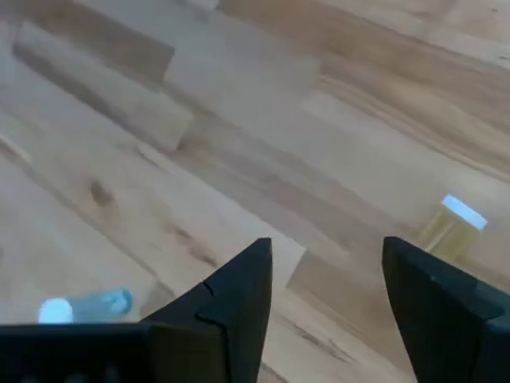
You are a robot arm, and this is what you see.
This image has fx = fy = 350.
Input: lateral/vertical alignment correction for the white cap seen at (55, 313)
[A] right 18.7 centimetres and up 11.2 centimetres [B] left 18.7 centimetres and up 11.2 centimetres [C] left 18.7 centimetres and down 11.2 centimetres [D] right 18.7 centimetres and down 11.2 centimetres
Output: [C]
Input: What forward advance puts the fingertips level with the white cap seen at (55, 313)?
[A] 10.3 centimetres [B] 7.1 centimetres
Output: [A]
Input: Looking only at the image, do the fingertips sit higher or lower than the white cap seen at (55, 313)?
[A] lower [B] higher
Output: [B]
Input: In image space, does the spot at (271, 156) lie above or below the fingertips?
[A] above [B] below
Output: [A]
